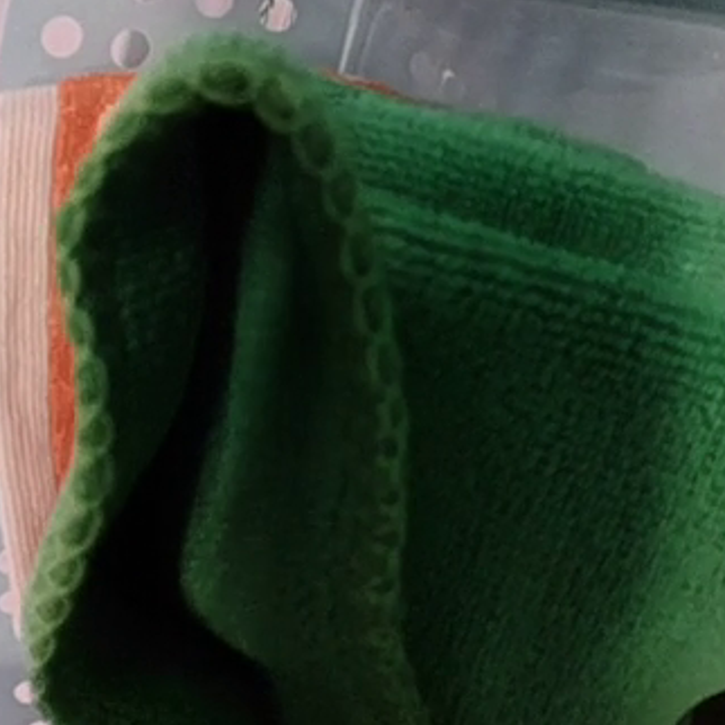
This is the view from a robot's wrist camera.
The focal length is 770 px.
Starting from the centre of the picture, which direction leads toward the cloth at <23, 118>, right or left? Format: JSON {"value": "left"}
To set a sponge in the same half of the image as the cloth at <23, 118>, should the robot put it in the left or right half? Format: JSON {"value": "left"}
